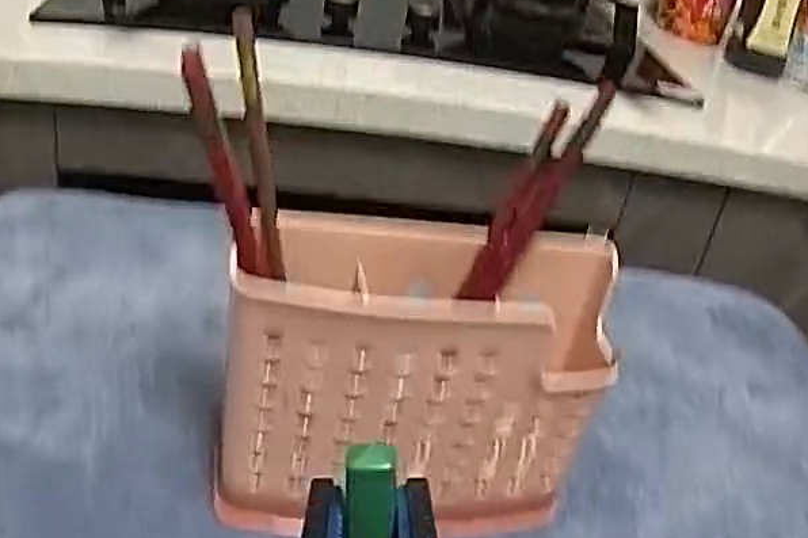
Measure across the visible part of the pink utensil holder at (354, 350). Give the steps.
True span ≈ 17.9 cm
Edges: (226, 368), (602, 395)
Span in the image = √((602 − 226)² + (395 − 368)²) = 377 px
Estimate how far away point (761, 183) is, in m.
0.838
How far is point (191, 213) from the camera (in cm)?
64.4
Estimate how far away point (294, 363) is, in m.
0.353
